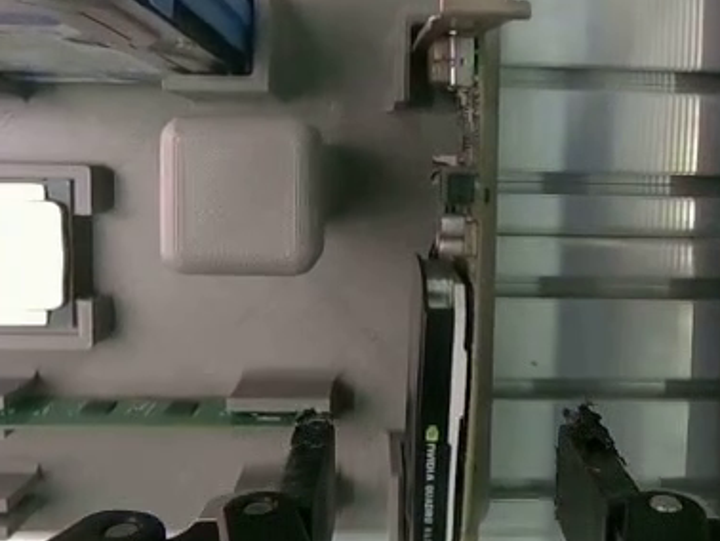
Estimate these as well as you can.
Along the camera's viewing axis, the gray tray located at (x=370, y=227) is 279 millimetres out.
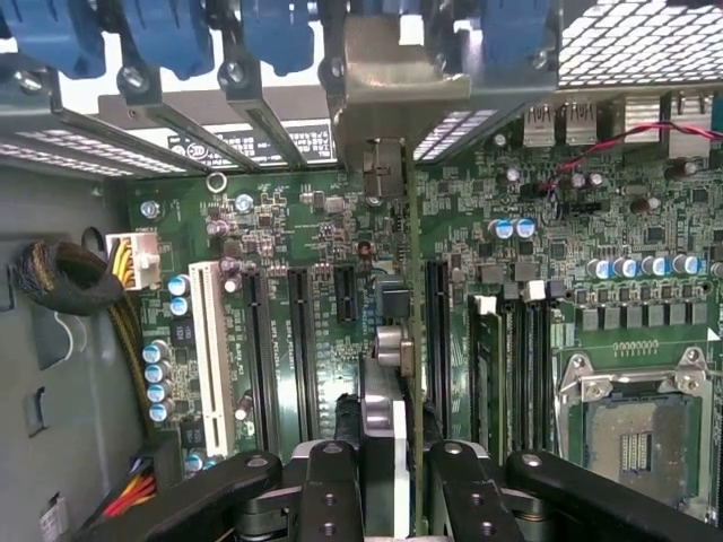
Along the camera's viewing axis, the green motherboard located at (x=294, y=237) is 201 millimetres out.
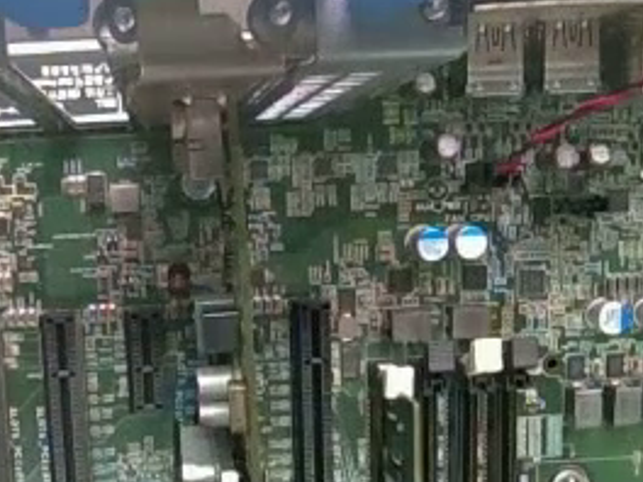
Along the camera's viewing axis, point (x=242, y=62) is 131 millimetres out.
